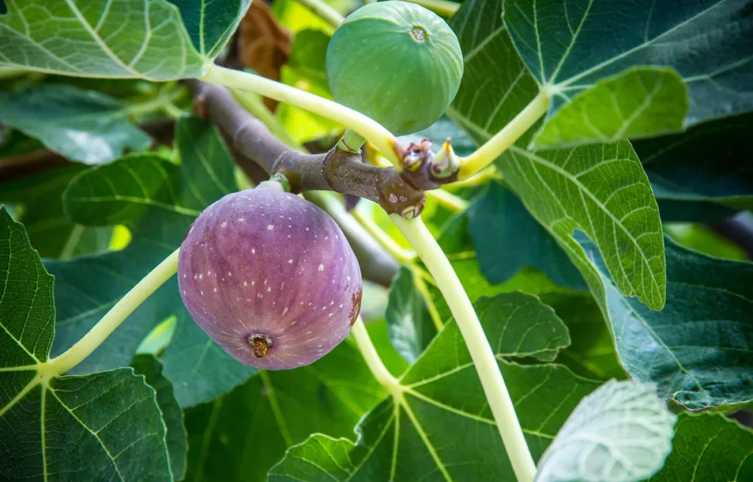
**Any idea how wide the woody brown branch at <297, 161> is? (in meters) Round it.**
0.01 meters.

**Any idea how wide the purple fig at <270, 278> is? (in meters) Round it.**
0.05 meters.

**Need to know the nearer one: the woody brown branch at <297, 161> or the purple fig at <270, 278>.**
The purple fig.

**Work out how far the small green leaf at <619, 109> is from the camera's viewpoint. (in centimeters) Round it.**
24 centimeters.

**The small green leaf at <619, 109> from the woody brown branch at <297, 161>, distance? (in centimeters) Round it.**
11 centimeters.

